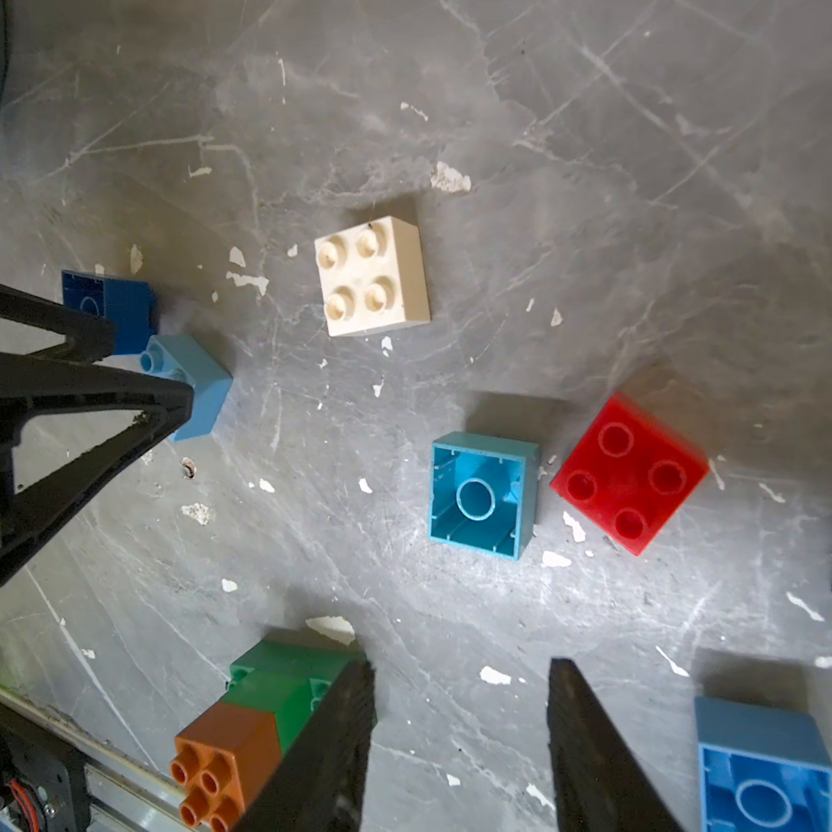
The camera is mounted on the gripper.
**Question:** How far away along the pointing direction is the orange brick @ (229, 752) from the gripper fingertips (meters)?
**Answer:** 0.04 meters

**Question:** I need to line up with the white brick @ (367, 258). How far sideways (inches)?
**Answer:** 1 inch to the left

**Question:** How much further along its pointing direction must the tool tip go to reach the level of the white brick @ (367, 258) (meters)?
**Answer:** 0.10 meters

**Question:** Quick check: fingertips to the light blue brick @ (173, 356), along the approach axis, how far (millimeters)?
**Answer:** 128 millimeters

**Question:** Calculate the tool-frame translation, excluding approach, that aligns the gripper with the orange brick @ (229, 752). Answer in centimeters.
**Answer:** 8 centimeters to the left, then 8 centimeters down

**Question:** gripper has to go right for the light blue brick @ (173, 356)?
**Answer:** no

